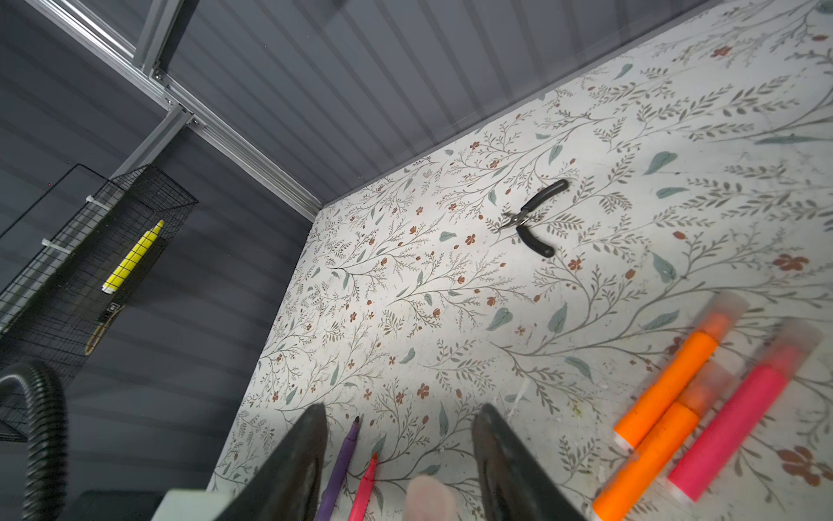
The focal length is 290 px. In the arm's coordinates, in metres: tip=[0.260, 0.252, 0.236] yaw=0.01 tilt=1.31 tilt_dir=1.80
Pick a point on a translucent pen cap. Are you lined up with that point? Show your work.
Translucent pen cap: pixel (727, 306)
Going straight down, the gripper lands at: (580, 494)
Offset right in the picture ≈ 0.142 m
Offset up in the picture ≈ 0.090 m
Picture right, in the arm's axes = (cos(yaw), sin(yaw)) = (cos(0.01), sin(0.01)) = (1.000, 0.010)
Picture up, in the arm's axes = (-sin(yaw), cos(yaw)) = (-0.010, 1.000)
Move = offset right × picture right + offset up × picture up = 0.142 × (1.000, 0.010) + 0.090 × (-0.010, 1.000) = (0.141, 0.091) m
Goal = tip + move = (0.260, 0.252) + (0.141, 0.091) = (0.401, 0.343) m
Length of the move = √(0.141² + 0.091²) = 0.168 m
Lined up (within 0.02 m)? 0.168 ≥ 0.02, so no
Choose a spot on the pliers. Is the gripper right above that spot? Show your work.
Pliers: pixel (519, 218)
Going straight down, the gripper lands at: (580, 494)
Offset right in the picture ≈ 0.037 m (as if seen from straight overhead; perspective puts the point's pixel left of the landing spot)
Offset up in the picture ≈ 0.260 m
Picture right, in the arm's axes = (cos(yaw), sin(yaw)) = (cos(0.01), sin(0.01)) = (1.000, 0.010)
Picture up, in the arm's axes = (-sin(yaw), cos(yaw)) = (-0.010, 1.000)
Move = offset right × picture right + offset up × picture up = 0.037 × (1.000, 0.010) + 0.260 × (-0.010, 1.000) = (0.034, 0.260) m
Goal = tip + move = (0.260, 0.252) + (0.034, 0.260) = (0.294, 0.512) m
Length of the move = √(0.034² + 0.260²) = 0.262 m
Lined up (within 0.02 m)? 0.262 ≥ 0.02, so no
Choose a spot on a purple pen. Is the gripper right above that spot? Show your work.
Purple pen: pixel (342, 462)
Going straight down, the gripper lands at: (580, 494)
Offset right in the picture ≈ -0.257 m
Offset up in the picture ≈ 0.049 m
Picture right, in the arm's axes = (cos(yaw), sin(yaw)) = (cos(0.01), sin(0.01)) = (1.000, 0.010)
Picture up, in the arm's axes = (-sin(yaw), cos(yaw)) = (-0.010, 1.000)
Move = offset right × picture right + offset up × picture up = -0.257 × (1.000, 0.010) + 0.049 × (-0.010, 1.000) = (-0.257, 0.046) m
Goal = tip + move = (0.260, 0.252) + (-0.257, 0.046) = (0.003, 0.298) m
Length of the move = √((-0.257)² + 0.046²) = 0.261 m
Lined up (within 0.02 m)? 0.261 ≥ 0.02, so no
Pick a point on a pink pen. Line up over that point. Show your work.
Pink pen: pixel (733, 426)
Going straight down, the gripper lands at: (580, 494)
Offset right in the picture ≈ 0.104 m
Offset up in the picture ≈ 0.024 m
Picture right, in the arm's axes = (cos(yaw), sin(yaw)) = (cos(0.01), sin(0.01)) = (1.000, 0.010)
Picture up, in the arm's axes = (-sin(yaw), cos(yaw)) = (-0.010, 1.000)
Move = offset right × picture right + offset up × picture up = 0.104 × (1.000, 0.010) + 0.024 × (-0.010, 1.000) = (0.104, 0.025) m
Goal = tip + move = (0.260, 0.252) + (0.104, 0.025) = (0.364, 0.277) m
Length of the move = √(0.104² + 0.025²) = 0.107 m
Lined up already (within 0.02 m)? 0.107 ≥ 0.02, so no
